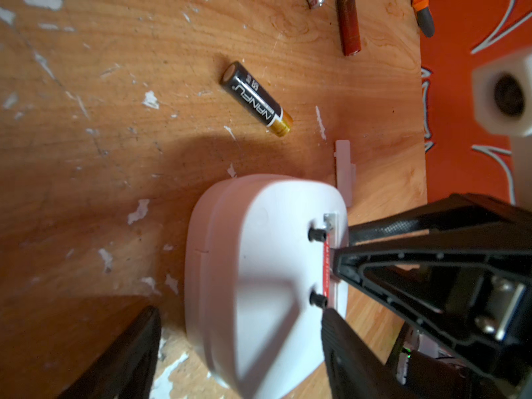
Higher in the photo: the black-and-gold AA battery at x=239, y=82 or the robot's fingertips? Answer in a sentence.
The black-and-gold AA battery at x=239, y=82 is higher in the photo.
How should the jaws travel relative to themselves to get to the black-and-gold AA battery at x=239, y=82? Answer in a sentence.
Shift 1mm left, 84mm up and 62mm forward.
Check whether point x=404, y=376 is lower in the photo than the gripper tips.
Yes.
